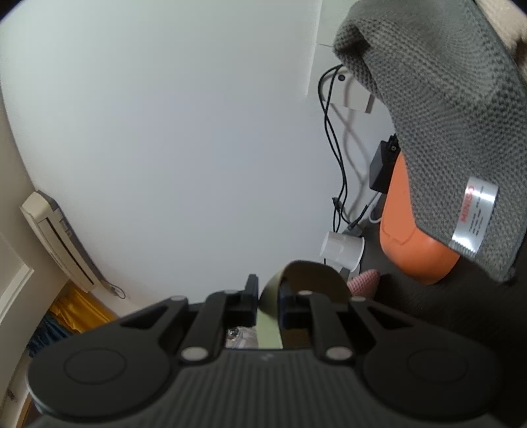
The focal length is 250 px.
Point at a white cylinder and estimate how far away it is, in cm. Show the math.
Pixel: (341, 249)
Opposite edges: (337, 263), (347, 235)
Apparent size = √((347 - 337)² + (263 - 235)²) = 30 px
Physical size ≈ 5.5 cm
Depth = focal length × physical size / apparent size = 250 × 5.5 / 30 = 45.8 cm
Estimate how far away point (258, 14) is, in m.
0.26
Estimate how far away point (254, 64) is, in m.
0.33
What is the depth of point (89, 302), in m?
1.59
